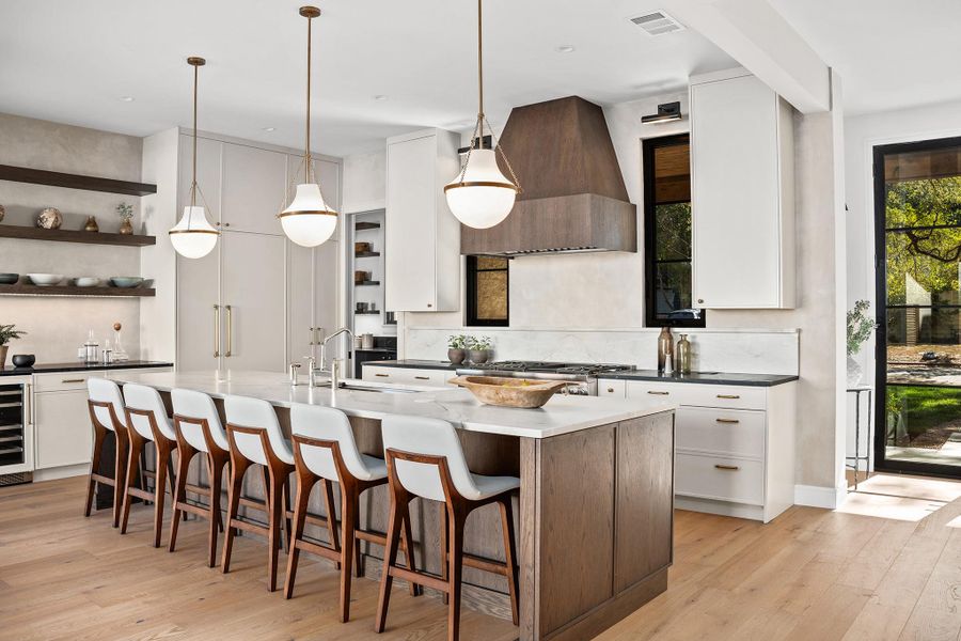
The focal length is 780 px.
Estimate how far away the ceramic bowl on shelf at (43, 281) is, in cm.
609.0
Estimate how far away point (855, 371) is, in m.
5.734
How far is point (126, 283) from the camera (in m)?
6.527
